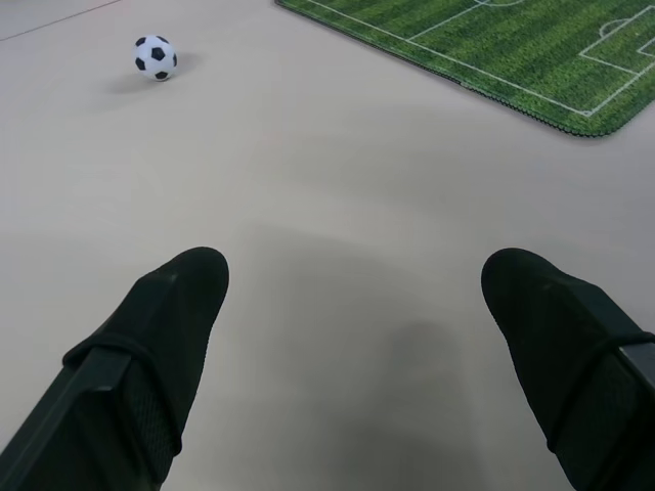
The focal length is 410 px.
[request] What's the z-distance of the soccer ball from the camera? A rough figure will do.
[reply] 24 centimeters.
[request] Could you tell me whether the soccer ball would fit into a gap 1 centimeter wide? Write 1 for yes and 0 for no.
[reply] 0
